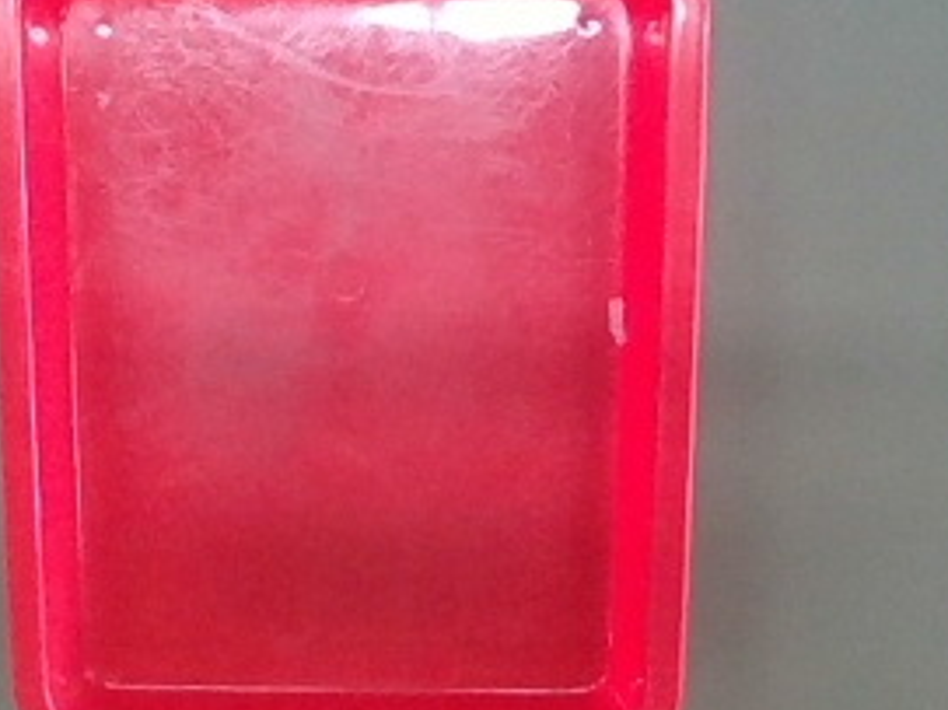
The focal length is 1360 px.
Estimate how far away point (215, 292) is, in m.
0.539
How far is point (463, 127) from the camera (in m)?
0.525
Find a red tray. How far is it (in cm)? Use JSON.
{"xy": [348, 180], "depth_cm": 53.0}
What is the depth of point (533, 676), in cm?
55.9
